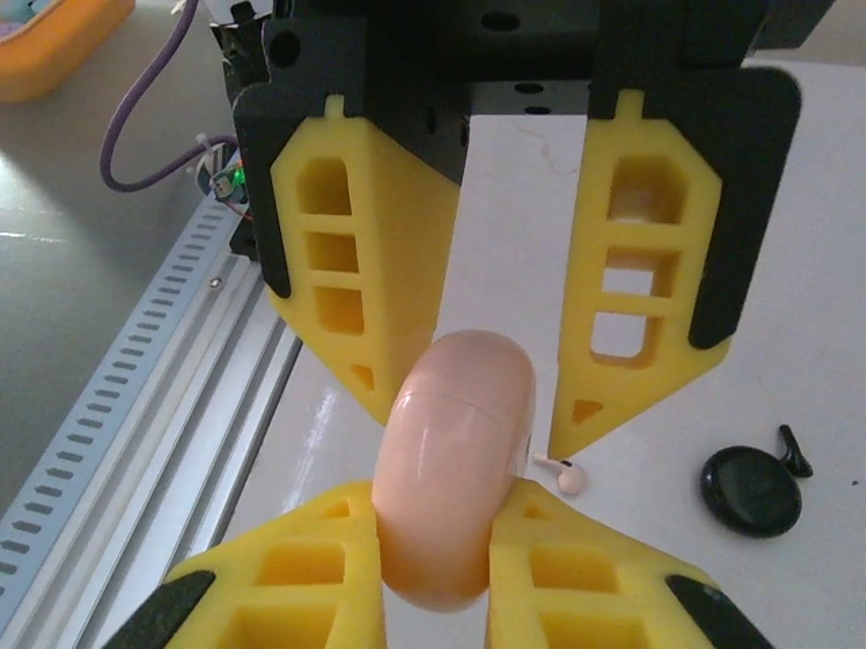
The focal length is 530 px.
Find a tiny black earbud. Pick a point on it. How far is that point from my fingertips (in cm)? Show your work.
Where the fingertips would meet: at (437, 514), depth ≈ 9.4 cm
Tiny black earbud: at (794, 453), depth ≈ 29.9 cm
Forward = object depth - fingertip depth = 29.9 - 9.4 = 20.5 cm
Right of the fingertips ≈ 20.6 cm
Down from the fingertips ≈ 4.0 cm
Total distance = √(forward² + right² + down²) = √(20.5² + 20.6² + 4.0²) = 29.3 cm
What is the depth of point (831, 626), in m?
0.262
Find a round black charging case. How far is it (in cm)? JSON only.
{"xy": [751, 491], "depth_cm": 28.1}
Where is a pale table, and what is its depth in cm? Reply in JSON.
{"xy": [826, 244], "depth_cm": 39.4}
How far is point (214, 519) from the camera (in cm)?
30.4
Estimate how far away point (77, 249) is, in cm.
43.0
